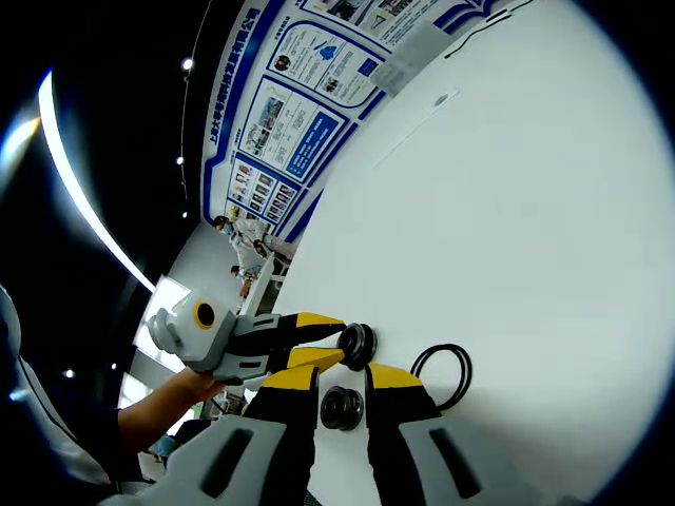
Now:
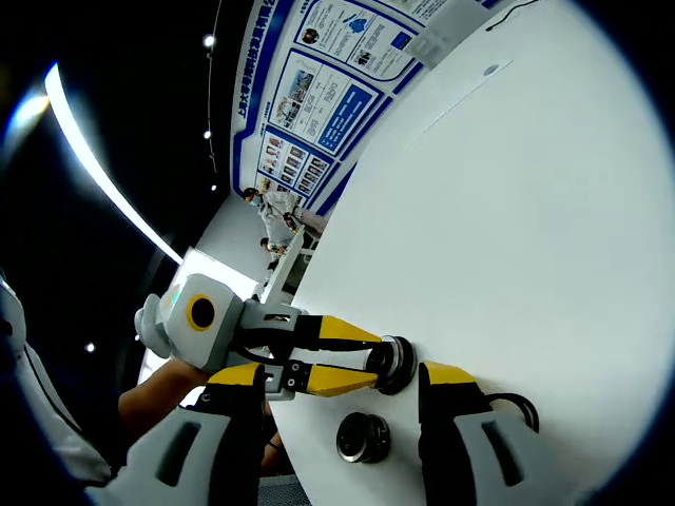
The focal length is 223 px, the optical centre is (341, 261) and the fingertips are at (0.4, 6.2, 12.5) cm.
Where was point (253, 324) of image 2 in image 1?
[245, 330]
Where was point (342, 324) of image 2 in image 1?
[314, 315]
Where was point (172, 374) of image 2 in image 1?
[174, 387]
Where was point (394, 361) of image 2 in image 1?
[357, 342]
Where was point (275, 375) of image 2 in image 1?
[262, 362]
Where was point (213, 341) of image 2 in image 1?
[213, 338]
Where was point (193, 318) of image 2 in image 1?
[199, 318]
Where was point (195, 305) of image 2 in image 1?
[200, 308]
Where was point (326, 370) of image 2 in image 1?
[303, 351]
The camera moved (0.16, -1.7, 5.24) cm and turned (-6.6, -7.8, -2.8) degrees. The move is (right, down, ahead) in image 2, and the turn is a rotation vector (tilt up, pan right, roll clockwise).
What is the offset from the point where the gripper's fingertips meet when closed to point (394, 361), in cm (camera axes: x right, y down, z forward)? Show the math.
In image 1: (357, 342)
Lens distortion: too large to triangulate
Depth ≈ 13.5 cm
Right of the camera ≈ 3.5 cm
Down from the camera ≈ 6.6 cm
Offset = (right, down, depth) - fingertips = (3.5, 6.6, 13.5) - (0.4, 6.2, 12.5) = (3.1, 0.4, 1.0) cm
If I closed now, would that point be between the fingertips? maybe
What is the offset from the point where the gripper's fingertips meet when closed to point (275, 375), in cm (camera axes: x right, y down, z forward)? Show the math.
In image 1: (262, 362)
Lens distortion: large, but it mostly cancels out here
Corrected for the turn = (262, 362) rotated by (6.6, 7.8, 2.8) degrees = (294, 326)
Disparity in y = 326 - 375 = -49 px
Pixels from centre = 326 - 261 = 65 px
Depth = (focal length * move down - pixels from centre * move ahead) / disparity = (223 * (-1.7) - 65 * 5.24) / (-49) = (-379.1 - 340.6) / (-49) = -719.7 / (-49) = 14.7 cm
Right of the camera ≈ -5.0 cm
Down from the camera ≈ 8.6 cm
Offset = (right, down, depth) - fingertips = (-5.0, 8.6, 14.7) - (0.4, 6.2, 12.5) = (-5.4, 2.4, 2.2) cm
If I closed now, would that point be between the fingertips? no
